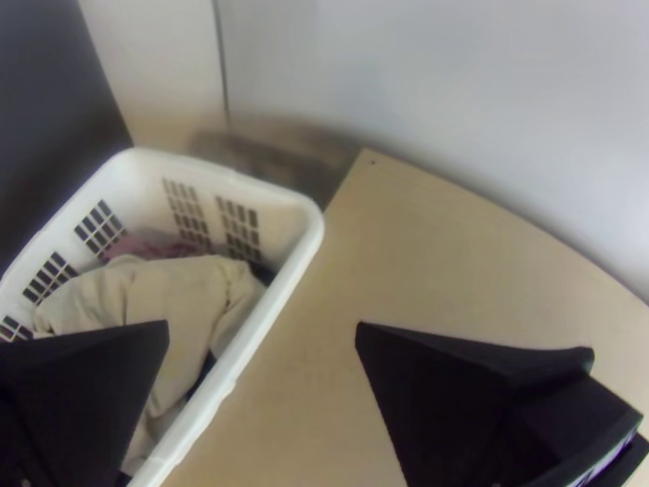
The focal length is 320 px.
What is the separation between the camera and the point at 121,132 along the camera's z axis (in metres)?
0.969

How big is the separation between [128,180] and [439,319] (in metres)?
0.539

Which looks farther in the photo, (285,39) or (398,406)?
(285,39)

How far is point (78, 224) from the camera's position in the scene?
42.6 centimetres

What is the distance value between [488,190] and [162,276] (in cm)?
58.0

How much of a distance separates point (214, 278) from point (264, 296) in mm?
126

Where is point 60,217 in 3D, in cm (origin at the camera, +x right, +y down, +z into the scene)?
(-42.5, -4.5, 39.2)

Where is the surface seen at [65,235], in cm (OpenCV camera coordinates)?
(-42.8, -1.6, 40.7)

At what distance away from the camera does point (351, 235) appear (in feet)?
1.268

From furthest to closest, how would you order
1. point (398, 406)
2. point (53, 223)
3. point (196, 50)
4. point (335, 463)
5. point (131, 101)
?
point (131, 101) → point (196, 50) → point (53, 223) → point (335, 463) → point (398, 406)

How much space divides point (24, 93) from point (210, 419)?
99.8 centimetres

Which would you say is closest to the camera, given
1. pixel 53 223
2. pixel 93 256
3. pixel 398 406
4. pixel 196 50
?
pixel 398 406

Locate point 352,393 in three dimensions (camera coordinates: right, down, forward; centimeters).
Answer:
(3.1, 14.2, 28.3)

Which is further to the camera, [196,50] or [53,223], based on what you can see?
[196,50]

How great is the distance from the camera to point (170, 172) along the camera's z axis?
0.464 metres

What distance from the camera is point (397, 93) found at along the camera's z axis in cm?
49.0

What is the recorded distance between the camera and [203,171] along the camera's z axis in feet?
1.417

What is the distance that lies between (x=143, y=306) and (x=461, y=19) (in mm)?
628

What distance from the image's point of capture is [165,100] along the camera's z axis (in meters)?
0.764

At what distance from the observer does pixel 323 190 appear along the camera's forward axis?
76.1 cm

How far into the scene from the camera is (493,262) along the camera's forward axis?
383 mm

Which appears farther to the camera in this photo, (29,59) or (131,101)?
(131,101)

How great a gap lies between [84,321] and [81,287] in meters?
0.061
